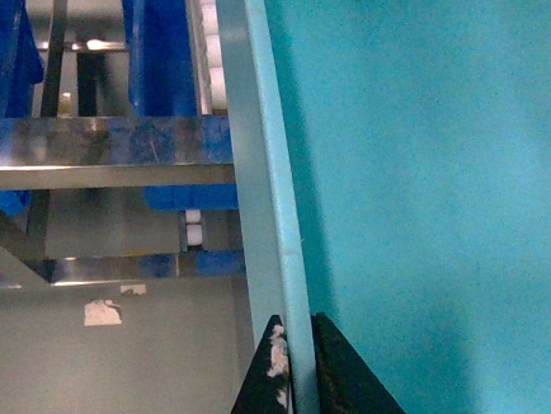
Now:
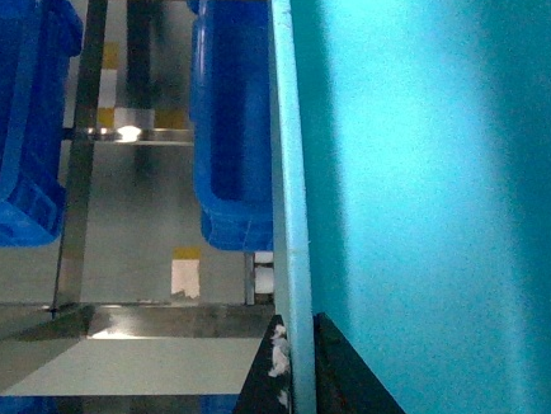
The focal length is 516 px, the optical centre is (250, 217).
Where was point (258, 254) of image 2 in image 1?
[188, 212]
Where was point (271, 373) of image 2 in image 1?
on the gripper
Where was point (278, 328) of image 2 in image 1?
on the gripper
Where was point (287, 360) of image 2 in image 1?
on the gripper
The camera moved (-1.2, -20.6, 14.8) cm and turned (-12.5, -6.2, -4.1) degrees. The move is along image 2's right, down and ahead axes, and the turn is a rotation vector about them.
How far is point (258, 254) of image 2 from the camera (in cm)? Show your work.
Same point in image 1: (188, 212)
Lens distortion: small
Without the rotation = (188, 212) rotated by (12.5, 6.2, 4.1) degrees = (248, 95)
Parallax in y = 95 - 254 = -159 px
Pixels from centre = 95 - 217 = -122 px
Depth = (focal length * move down - pixels from centre * move ahead) / parallax = (516 * (-20.6) - (-122) * 14.8) / (-159) = (-10629.6 - (-1805.6)) / (-159) = -8824 / (-159) = 55.5 cm
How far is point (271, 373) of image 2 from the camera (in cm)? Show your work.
Same point in image 1: it moves with the camera, so can't triangulate
Depth by eye ≈ 7.8 cm
